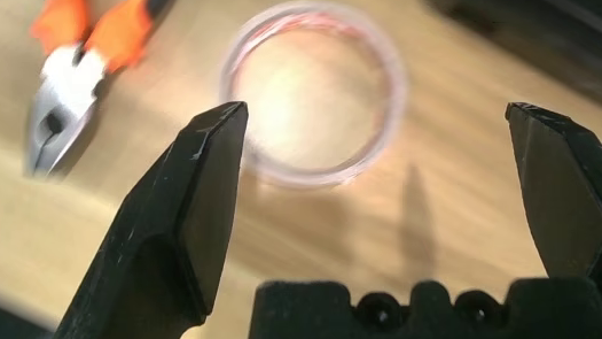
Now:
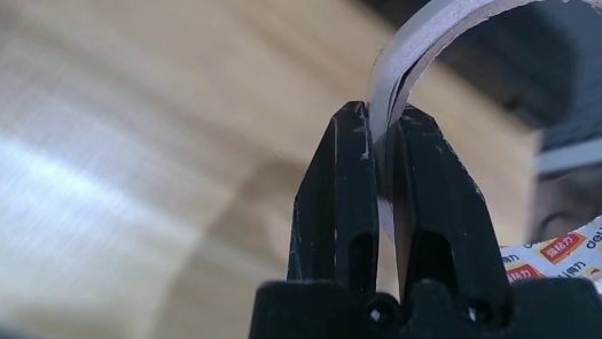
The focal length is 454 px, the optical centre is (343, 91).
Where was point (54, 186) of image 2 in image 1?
hidden
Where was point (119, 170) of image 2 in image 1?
hidden
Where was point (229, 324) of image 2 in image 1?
out of view
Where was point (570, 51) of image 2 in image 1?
out of view
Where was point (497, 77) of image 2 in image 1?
out of view
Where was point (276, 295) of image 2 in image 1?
on the gripper
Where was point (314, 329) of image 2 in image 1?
on the gripper
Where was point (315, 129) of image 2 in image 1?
[409, 185]
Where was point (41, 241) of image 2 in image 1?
hidden
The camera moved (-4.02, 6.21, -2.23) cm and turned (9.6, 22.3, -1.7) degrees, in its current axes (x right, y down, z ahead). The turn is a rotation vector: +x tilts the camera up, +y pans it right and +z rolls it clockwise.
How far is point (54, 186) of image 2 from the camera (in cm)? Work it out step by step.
Match in image 1: hidden, so can't triangulate
Depth by eye ≈ 16.0 cm
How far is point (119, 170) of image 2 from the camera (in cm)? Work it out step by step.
Match in image 1: hidden, so can't triangulate
Depth by eye ≈ 17.3 cm
